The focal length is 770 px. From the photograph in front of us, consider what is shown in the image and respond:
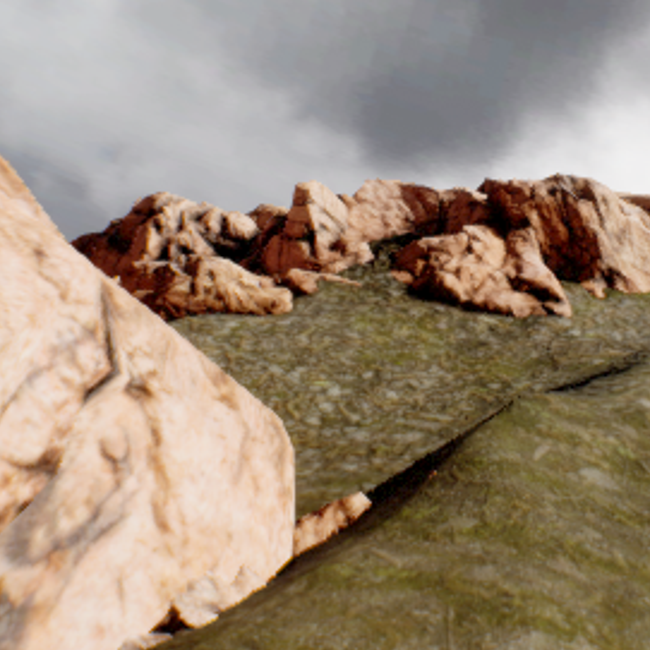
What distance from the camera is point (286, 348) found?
46851mm

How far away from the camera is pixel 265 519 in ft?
64.5

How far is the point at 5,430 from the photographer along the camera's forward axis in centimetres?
1151

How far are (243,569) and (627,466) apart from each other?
11.4 meters

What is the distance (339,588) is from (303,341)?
3316 cm

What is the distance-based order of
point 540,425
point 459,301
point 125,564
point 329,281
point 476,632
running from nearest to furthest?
1. point 476,632
2. point 125,564
3. point 540,425
4. point 459,301
5. point 329,281

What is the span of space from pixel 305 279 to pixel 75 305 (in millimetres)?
46436

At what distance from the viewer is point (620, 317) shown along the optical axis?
55.3 m

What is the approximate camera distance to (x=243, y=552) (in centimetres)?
1828

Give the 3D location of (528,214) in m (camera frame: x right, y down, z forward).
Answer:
(18.02, -9.55, 64.82)

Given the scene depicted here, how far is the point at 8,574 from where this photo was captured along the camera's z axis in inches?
514

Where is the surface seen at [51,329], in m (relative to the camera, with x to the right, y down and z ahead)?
(-3.84, -0.04, 12.50)

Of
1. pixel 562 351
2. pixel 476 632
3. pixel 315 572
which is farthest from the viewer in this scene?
pixel 562 351

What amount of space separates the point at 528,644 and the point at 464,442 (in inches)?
390

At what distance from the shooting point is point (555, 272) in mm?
64081

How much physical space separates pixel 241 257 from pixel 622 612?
2522 inches

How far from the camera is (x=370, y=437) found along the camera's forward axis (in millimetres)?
35575

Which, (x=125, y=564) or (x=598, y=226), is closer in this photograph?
(x=125, y=564)

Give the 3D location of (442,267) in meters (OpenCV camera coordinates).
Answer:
(9.43, -4.51, 59.53)

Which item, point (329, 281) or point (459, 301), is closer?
point (459, 301)

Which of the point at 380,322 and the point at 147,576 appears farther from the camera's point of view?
the point at 380,322

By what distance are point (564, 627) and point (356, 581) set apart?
13.2ft

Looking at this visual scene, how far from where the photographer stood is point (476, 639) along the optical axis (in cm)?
1339
